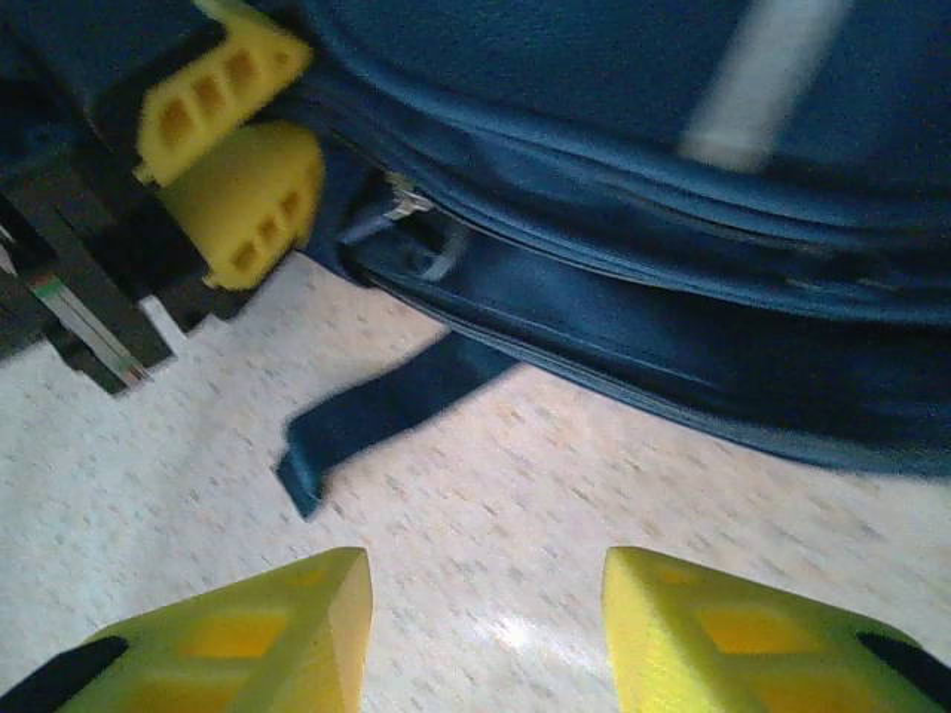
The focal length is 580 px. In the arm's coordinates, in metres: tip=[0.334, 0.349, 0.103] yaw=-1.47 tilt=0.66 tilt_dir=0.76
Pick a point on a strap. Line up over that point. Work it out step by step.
Strap: pixel (391, 404)
Where the gripper would land: (616, 487)
Error right in the image ≈ -0.079 m
Error up in the image ≈ 0.025 m
Image right, in the arm's axes = (cos(yaw), sin(yaw)) = (cos(-1.47), sin(-1.47)) = (0.101, -0.995)
Image up, in the arm's axes = (-sin(yaw), cos(yaw)) = (0.995, 0.101)
Move = error right × image right + error up × image up = -0.079 × (0.101, -0.995) + 0.025 × (0.995, 0.101) = (0.017, 0.081) m
Goal = tip + move = (0.334, 0.349) + (0.017, 0.081) = (0.351, 0.430) m
Length of the move = √(0.017² + 0.081²) = 0.083 m
Lined up before moving (within 0.02 m)? 0.083 ≥ 0.02, so no
